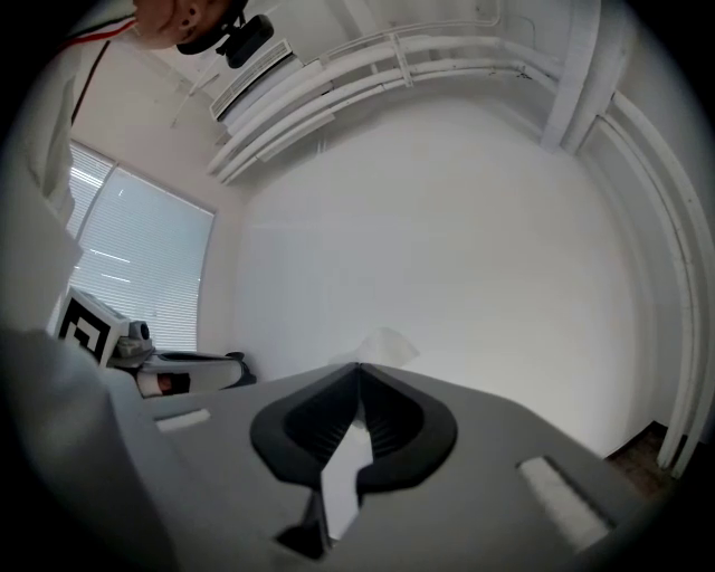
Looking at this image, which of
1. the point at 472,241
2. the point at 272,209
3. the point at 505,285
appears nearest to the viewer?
the point at 505,285

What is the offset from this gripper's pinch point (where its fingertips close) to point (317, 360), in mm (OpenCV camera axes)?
(-219, 368, 729)

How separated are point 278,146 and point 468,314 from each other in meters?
1.820

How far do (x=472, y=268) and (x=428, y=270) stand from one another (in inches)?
7.36

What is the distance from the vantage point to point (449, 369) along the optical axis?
59.7 cm

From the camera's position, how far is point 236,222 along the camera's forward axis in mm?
1443

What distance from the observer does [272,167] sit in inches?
59.29

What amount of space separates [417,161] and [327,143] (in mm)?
860

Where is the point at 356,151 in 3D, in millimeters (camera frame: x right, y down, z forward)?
(-25, -932, 1037)

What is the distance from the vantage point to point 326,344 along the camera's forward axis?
833 mm

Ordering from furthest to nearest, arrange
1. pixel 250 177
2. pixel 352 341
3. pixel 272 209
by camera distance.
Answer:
1. pixel 250 177
2. pixel 272 209
3. pixel 352 341

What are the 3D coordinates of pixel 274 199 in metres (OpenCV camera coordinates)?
(-0.759, -0.722, 1.311)

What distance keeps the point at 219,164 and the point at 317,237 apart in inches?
54.55

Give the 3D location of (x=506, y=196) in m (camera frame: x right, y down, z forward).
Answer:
(0.707, -0.412, 0.612)

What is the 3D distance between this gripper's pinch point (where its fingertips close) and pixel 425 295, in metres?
0.653

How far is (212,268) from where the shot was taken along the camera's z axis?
3.889 feet

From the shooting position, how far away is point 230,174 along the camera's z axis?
126.6 cm

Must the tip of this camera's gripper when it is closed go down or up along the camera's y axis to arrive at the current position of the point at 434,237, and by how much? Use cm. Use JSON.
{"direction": "up", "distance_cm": 25.3}

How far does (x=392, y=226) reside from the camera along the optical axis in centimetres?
81.6

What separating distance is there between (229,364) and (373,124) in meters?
1.622

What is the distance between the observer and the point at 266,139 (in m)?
1.027

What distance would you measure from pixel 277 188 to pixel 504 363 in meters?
1.953

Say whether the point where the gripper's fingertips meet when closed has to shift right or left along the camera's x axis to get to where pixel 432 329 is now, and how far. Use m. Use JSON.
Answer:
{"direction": "right", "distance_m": 0.308}

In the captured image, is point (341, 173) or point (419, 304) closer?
point (419, 304)

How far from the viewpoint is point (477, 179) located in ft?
2.238

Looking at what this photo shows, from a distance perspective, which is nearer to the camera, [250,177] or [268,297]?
[268,297]

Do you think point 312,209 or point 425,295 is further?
point 312,209
